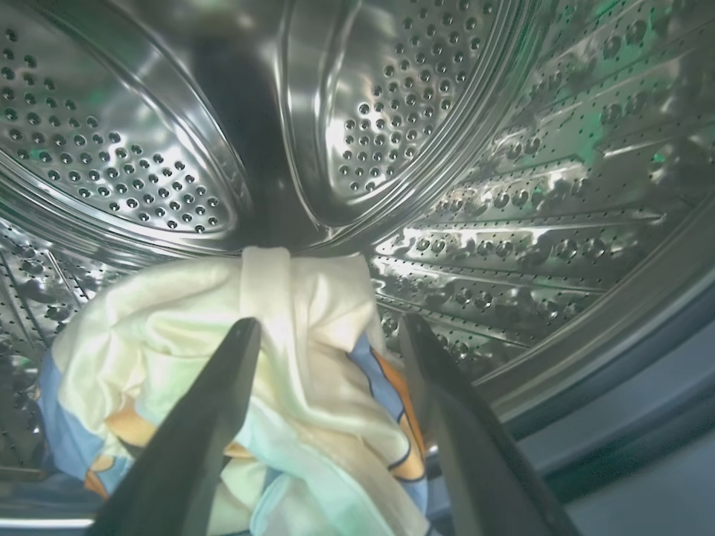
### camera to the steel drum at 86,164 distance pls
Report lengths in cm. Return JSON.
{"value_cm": 31.2}

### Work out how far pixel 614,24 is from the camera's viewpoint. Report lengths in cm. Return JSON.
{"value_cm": 24.6}

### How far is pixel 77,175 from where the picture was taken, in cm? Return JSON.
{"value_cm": 31.4}

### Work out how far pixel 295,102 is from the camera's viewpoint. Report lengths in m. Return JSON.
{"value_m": 0.316}

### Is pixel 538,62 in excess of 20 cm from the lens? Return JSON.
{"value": true}

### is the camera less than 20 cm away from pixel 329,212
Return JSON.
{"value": false}

